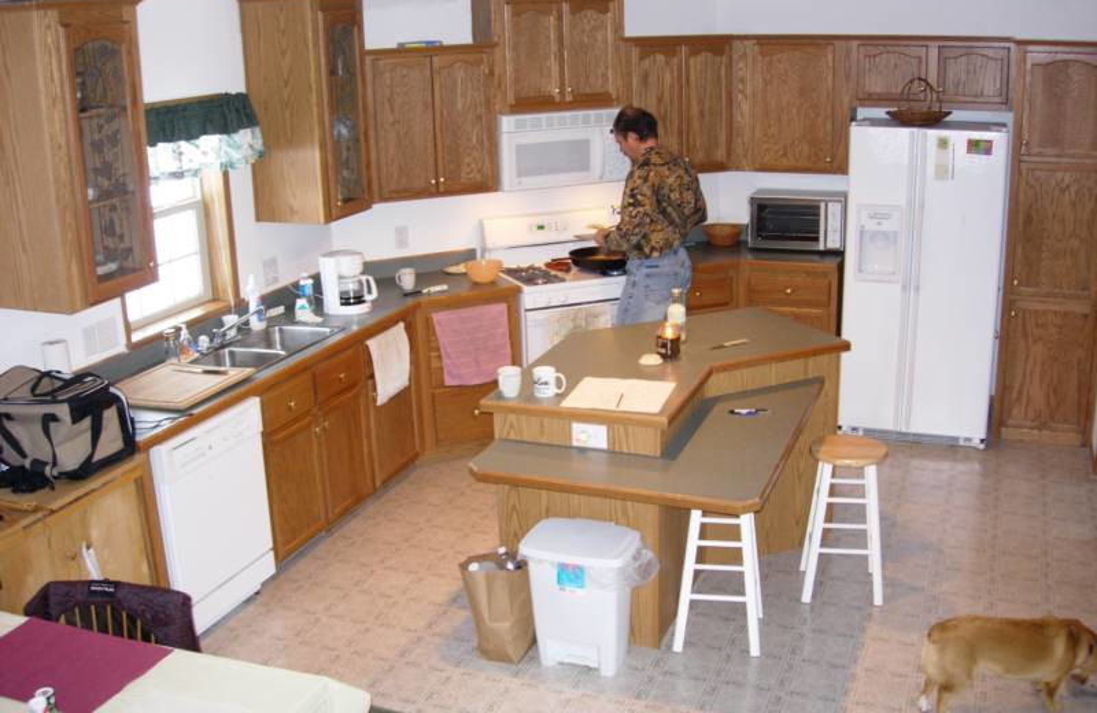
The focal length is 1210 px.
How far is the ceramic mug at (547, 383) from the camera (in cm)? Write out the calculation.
Opposite edges: (532, 382), (567, 382)
Real span ≈ 12.9 cm
Span in the image = 567 - 532 = 35 px
Distance = focal length · real span / span in the image = 1210 · 12.9 / 35 = 446.0 cm
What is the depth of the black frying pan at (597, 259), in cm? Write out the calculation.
Opposite edges: (568, 253), (625, 267)
Real span ≈ 33.0 cm
Span in the image = √((625 - 568)² + (267 - 253)²) = 59 px
Distance = focal length · real span / span in the image = 1210 · 33.0 / 59 = 676.8 cm
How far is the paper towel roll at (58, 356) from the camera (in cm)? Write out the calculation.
Opposite edges: (60, 338), (60, 372)
Real span ≈ 12.7 cm
Span in the image = 372 - 338 = 34 px
Distance = focal length · real span / span in the image = 1210 · 12.7 / 34 = 452.0 cm
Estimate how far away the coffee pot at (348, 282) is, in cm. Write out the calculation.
Opposite edges: (348, 249), (348, 315)
Real span ≈ 32.4 cm
Span in the image = 315 - 249 = 66 px
Distance = focal length · real span / span in the image = 1210 · 32.4 / 66 = 594.0 cm
